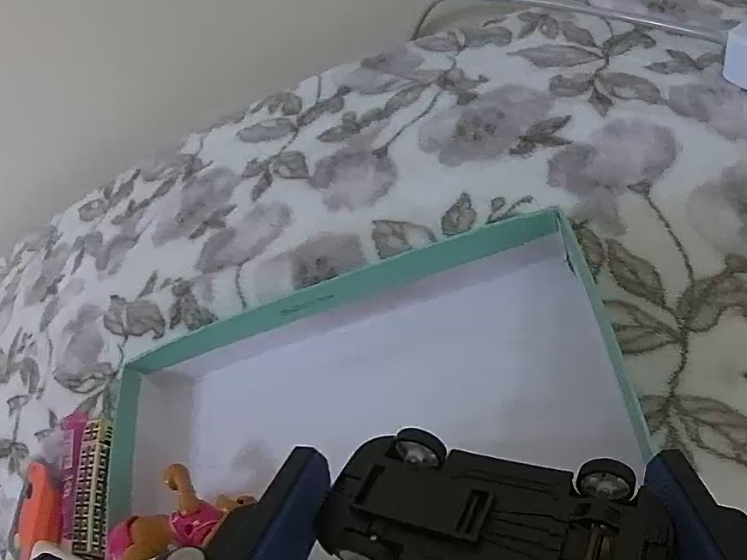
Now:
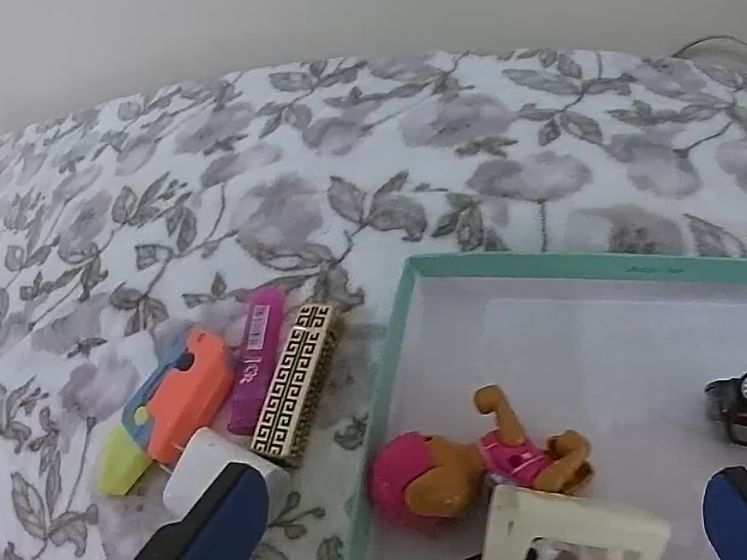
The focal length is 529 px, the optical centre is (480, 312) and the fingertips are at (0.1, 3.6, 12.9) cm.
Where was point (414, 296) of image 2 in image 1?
[141, 394]
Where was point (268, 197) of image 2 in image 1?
[75, 330]
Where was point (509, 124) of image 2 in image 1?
[232, 190]
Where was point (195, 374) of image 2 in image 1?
[35, 499]
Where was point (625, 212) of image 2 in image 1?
[313, 243]
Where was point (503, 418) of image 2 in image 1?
[183, 491]
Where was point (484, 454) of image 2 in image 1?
[171, 527]
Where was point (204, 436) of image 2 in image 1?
[40, 548]
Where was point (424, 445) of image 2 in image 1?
[128, 529]
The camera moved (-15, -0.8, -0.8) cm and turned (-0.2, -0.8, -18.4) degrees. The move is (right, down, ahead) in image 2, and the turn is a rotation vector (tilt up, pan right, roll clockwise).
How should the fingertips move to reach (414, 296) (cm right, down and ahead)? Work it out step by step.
Same point in image 1: (141, 394)
Lens distortion: too large to triangulate
Depth ~ 25.0 cm
Right of the camera = (x - centre x) * depth / focal length = (414 - 480) * 25.0 / 529 = -3.1 cm
Down from the camera = (y - centre y) * depth / focal length = (296 - 312) * 25.0 / 529 = -0.8 cm
From the fingertips = (right, down, depth) - fingertips = (-3.1, -0.8, 25.0) - (0.1, 3.6, 12.9) = (-3.2, -4.4, 12.1) cm
Between the fingers? no
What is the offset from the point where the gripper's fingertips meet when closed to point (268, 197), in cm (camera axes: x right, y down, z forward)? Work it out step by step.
Same point in image 1: (75, 330)
Lens distortion: too large to triangulate
Depth ~ 32.6 cm
Right of the camera ~ -14.1 cm
Down from the camera ~ -7.7 cm
From the fingertips = (right, down, depth) - fingertips = (-14.1, -7.7, 32.6) - (0.1, 3.6, 12.9) = (-14.2, -11.3, 19.7) cm
Between the fingers? no
